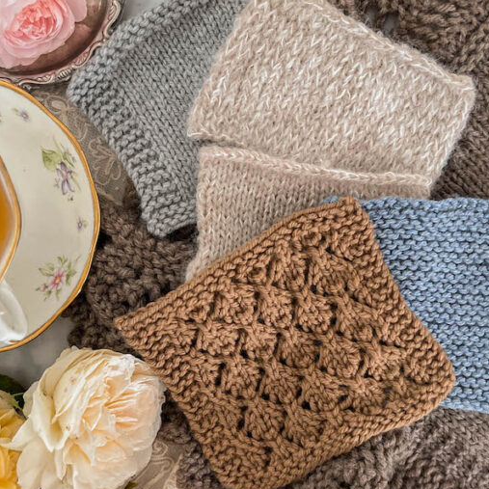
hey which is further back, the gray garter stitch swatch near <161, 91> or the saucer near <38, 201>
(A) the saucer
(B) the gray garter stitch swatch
(B) the gray garter stitch swatch
